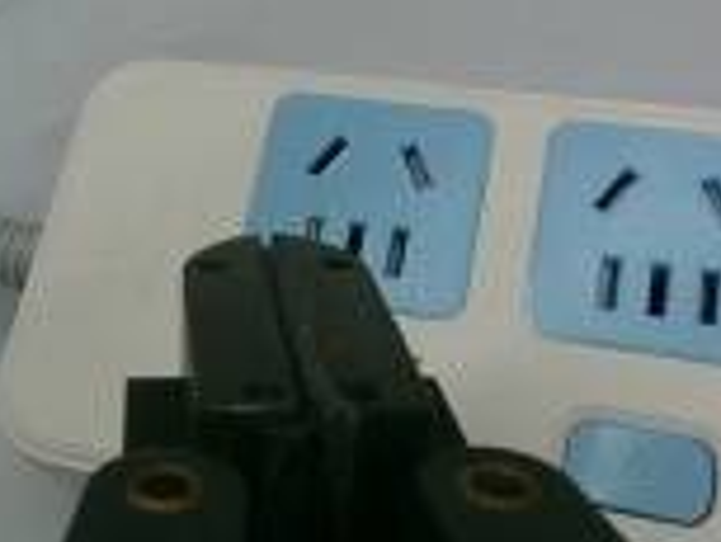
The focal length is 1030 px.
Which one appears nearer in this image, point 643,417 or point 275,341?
point 275,341

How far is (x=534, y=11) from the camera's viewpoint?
204 mm

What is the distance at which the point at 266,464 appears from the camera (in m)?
0.080

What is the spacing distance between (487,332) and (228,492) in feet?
0.268

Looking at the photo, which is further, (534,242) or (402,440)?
(534,242)

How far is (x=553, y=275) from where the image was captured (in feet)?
0.493

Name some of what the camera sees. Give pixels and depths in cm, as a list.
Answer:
- strip [695, 275]: 14.9 cm

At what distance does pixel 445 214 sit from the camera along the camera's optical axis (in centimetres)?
15.5

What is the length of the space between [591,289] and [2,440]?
10.4 centimetres

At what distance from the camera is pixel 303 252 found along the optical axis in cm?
12.2

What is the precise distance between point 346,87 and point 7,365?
0.228 ft

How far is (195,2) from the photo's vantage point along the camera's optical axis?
211 millimetres

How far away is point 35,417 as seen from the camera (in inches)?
5.86

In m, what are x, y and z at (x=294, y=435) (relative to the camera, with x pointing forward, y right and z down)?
(0.081, -0.005, 0.013)

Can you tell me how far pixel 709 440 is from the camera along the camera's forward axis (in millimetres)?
141

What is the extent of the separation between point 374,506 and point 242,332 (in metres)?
0.021

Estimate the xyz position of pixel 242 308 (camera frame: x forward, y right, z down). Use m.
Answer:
(0.098, -0.012, 0.004)

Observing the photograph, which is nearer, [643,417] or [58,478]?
[643,417]
